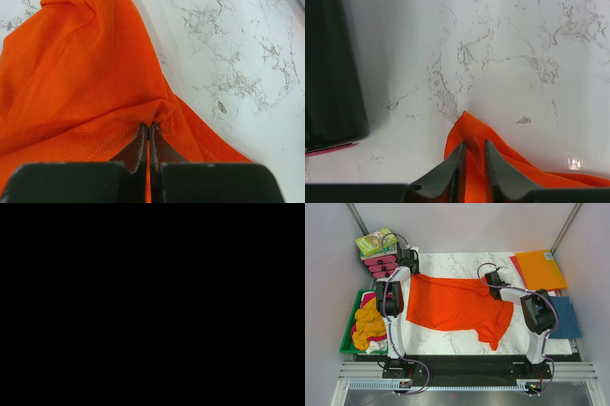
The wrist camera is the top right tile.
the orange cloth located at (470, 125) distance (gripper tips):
1 inch
